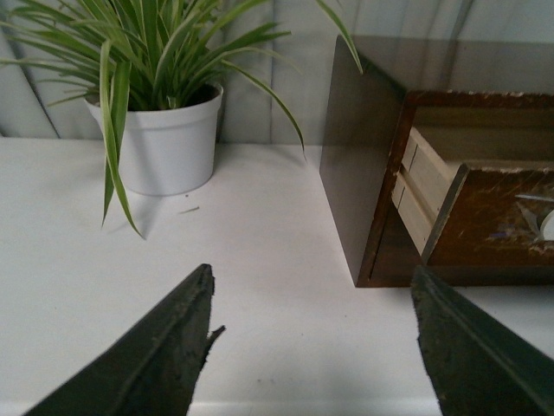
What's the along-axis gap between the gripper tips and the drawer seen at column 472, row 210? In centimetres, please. ~9.6 centimetres.
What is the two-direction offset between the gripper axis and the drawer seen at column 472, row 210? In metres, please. Right: 0.105 metres, then down: 0.029 metres.
